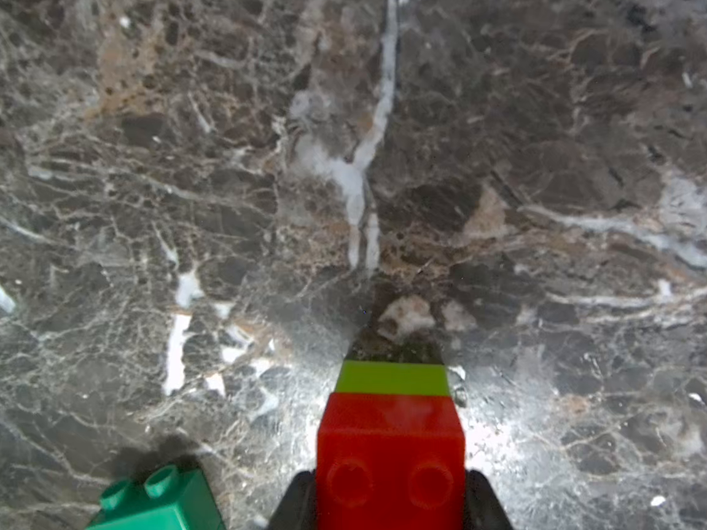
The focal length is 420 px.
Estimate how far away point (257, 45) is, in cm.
11.4
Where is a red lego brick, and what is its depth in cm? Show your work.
Location: (389, 438)
Edge pixels: (318, 488), (464, 493)
Span in pixels = √((464 - 318)² + (493 - 488)²) = 146 px
Physical span ≈ 3.0 cm
Distance = focal length × physical span / span in pixels = 420 × 3.0 / 146 = 8.6 cm
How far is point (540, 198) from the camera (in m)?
0.117
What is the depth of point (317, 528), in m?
0.085
